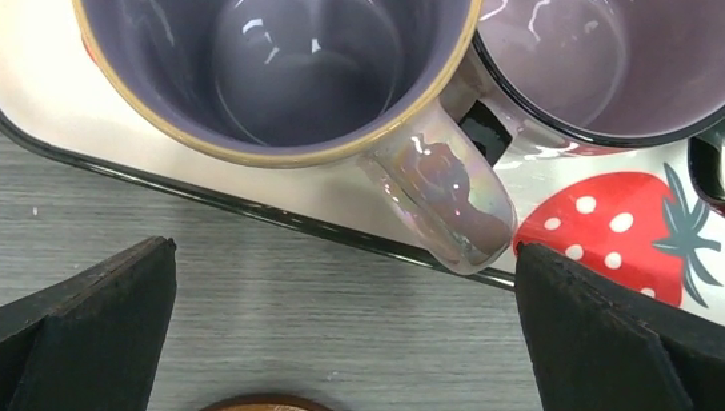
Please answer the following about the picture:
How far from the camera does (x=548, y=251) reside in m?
0.140

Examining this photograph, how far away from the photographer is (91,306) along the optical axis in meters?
0.105

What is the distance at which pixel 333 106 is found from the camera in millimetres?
183

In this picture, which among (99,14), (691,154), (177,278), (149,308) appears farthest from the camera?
(177,278)

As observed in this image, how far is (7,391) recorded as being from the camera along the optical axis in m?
0.079

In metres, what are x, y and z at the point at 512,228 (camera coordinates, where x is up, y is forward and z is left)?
(-0.006, 0.144, -0.037)

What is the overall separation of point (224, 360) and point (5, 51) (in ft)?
0.485

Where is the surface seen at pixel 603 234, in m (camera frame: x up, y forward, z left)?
(-0.012, 0.237, -0.098)

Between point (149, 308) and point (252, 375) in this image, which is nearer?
point (149, 308)

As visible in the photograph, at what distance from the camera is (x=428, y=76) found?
0.116 m

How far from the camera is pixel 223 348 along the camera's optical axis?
0.772 ft

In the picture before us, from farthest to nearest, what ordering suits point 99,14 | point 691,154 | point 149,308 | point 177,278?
point 177,278, point 691,154, point 149,308, point 99,14

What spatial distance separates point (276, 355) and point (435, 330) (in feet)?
0.215

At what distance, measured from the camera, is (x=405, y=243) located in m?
0.221

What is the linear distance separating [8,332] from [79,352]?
16 millimetres

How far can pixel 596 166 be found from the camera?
236 mm

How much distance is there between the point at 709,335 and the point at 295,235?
0.550 ft

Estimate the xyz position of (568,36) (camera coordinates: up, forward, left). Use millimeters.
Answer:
(68, 230, -82)

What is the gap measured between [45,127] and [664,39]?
8.93 inches

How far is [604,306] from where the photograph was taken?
102 millimetres

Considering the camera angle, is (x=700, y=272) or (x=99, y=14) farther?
(x=700, y=272)
